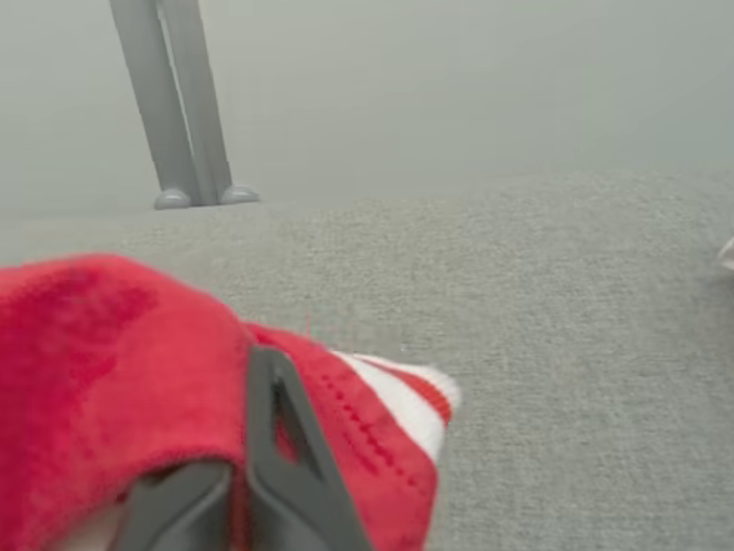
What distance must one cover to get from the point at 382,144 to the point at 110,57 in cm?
26.0

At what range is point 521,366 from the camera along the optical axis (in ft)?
0.827

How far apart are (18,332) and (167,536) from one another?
0.136 feet

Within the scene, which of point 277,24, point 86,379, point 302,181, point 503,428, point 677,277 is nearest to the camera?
point 86,379

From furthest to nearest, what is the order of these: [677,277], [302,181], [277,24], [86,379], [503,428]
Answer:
[302,181], [277,24], [677,277], [503,428], [86,379]

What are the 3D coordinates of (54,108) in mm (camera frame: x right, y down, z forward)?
(-297, -162, 663)

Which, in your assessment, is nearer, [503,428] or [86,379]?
[86,379]

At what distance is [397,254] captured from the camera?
325 millimetres

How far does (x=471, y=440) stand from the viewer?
224 mm

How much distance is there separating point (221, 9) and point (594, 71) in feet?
1.007

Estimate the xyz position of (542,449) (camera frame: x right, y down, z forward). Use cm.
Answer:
(4.9, 5.0, 22.0)

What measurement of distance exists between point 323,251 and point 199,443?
0.252 metres

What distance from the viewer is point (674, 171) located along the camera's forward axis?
385 mm

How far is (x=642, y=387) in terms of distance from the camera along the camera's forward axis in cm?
24.1

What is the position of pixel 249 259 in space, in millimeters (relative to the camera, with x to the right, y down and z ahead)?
(-53, -7, 330)

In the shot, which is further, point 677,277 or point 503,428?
point 677,277

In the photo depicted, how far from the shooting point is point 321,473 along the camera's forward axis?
80mm

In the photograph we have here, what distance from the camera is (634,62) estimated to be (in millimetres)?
638

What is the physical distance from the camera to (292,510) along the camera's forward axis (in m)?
0.073

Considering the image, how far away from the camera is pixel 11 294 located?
0.093m

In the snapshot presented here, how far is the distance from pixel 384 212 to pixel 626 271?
0.118 m

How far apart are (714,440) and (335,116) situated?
49.3 centimetres
